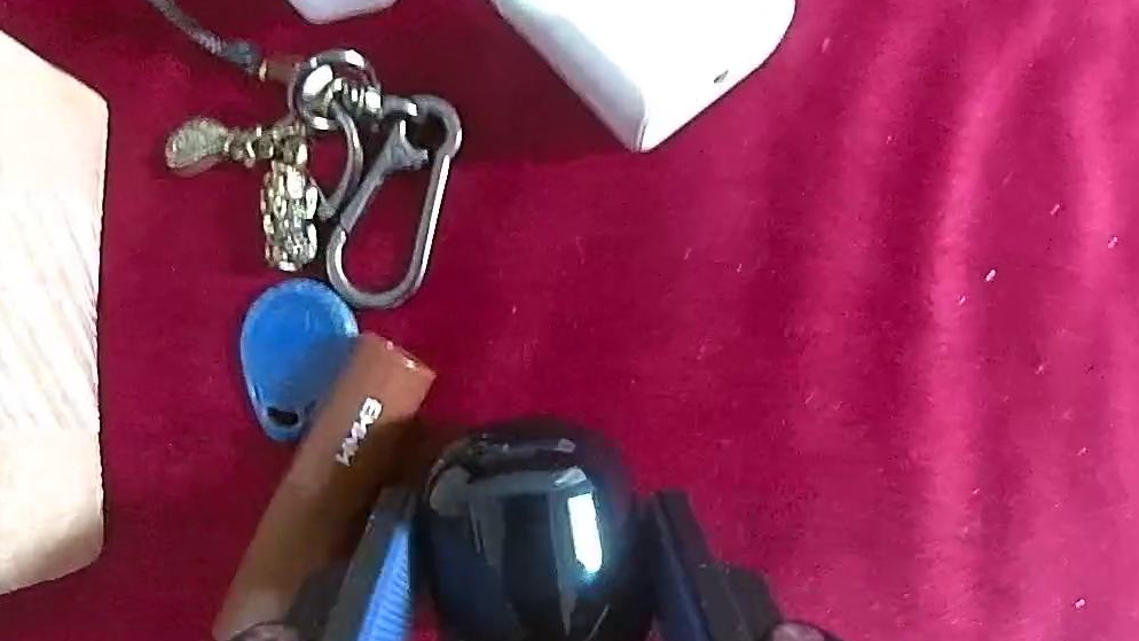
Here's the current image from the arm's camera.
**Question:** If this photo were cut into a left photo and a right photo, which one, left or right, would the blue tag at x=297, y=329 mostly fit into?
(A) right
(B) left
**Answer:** B

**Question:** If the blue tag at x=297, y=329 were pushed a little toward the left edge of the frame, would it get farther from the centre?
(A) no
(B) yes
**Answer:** B

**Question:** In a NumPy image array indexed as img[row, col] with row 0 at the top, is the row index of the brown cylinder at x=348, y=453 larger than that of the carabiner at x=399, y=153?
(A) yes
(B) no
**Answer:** A

